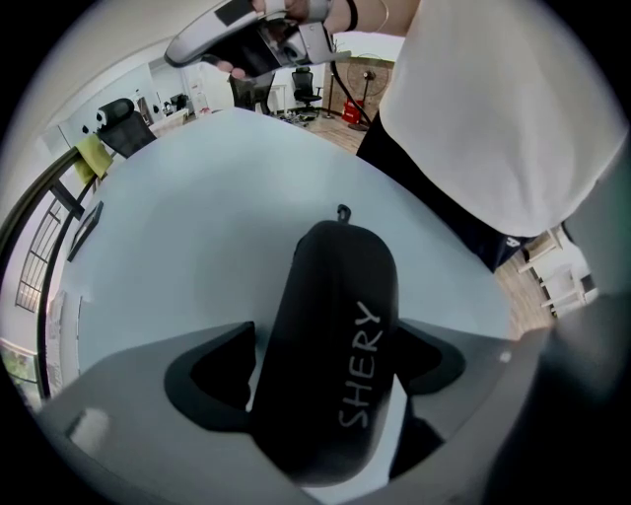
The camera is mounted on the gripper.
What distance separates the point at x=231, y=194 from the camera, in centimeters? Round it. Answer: 17
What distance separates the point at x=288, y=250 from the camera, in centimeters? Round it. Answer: 13
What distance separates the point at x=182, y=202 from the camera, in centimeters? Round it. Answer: 16
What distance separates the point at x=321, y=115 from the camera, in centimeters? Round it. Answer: 212
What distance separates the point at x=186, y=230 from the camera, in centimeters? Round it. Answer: 14
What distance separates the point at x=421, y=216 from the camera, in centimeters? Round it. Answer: 17
